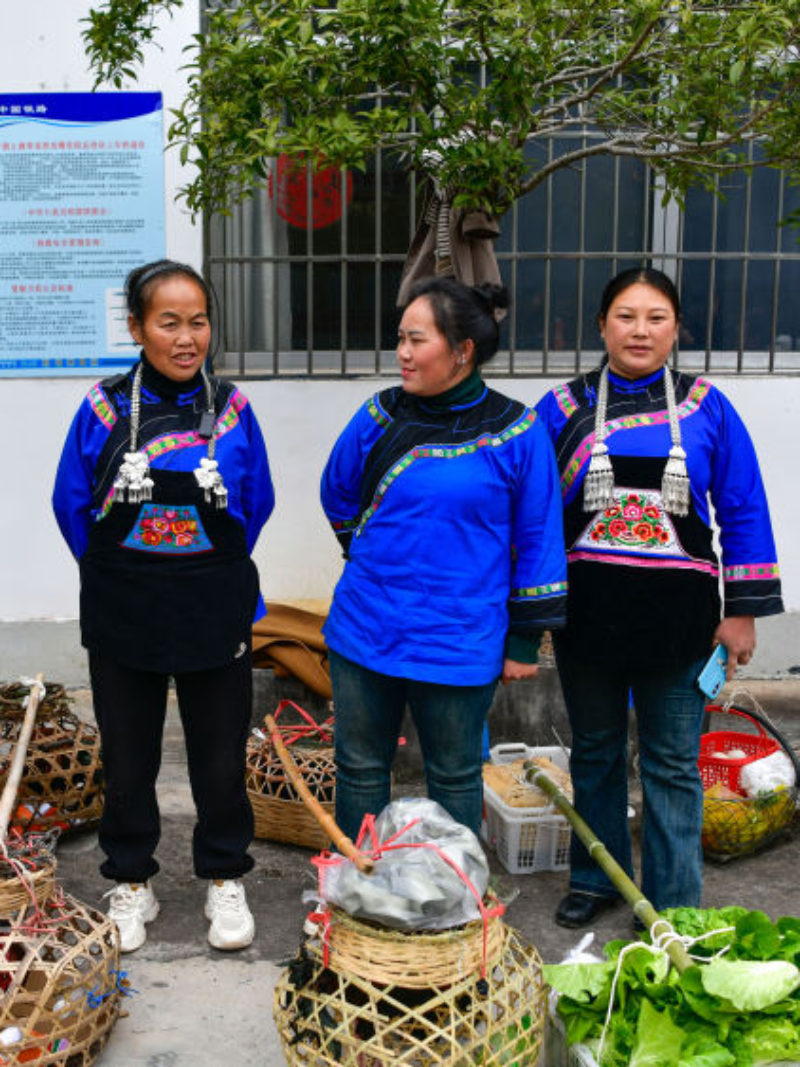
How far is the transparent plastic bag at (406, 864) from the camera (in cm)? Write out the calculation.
Edges: (315, 864), (487, 864)
True span ≈ 33.0 cm
Apparent span = 487 − 315 = 172 px
Focal length ≈ 1340 px
Distance from the camera = focal length × true span / apparent span = 1340 × 33.0 / 172 = 257.1 cm
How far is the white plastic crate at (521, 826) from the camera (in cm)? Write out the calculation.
Edges: (522, 743), (522, 875)
True span ≈ 38.0 cm
Apparent span = 875 − 743 = 132 px
Distance from the camera = focal length × true span / apparent span = 1340 × 38.0 / 132 = 385.8 cm
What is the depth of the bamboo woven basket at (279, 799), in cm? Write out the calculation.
Edges: (289, 733), (289, 844)
True span ≈ 33.7 cm
Apparent span = 844 − 733 = 111 px
Distance from the camera = focal length × true span / apparent span = 1340 × 33.7 / 111 = 406.8 cm
